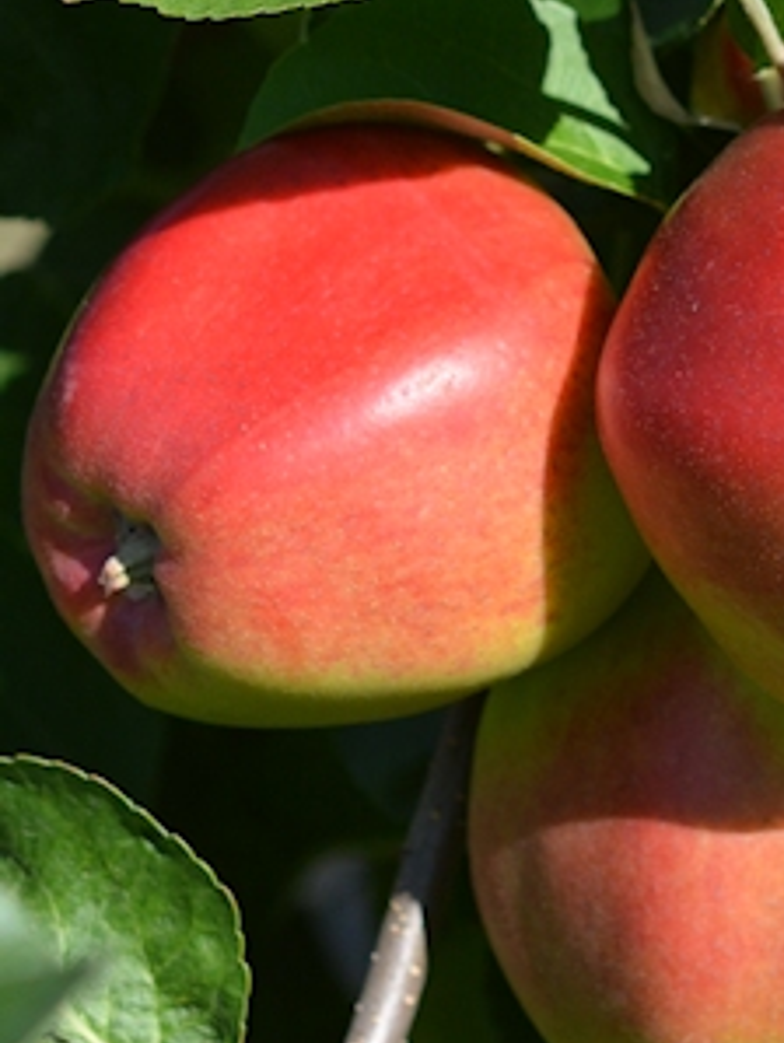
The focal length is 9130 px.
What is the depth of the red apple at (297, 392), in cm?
89.5
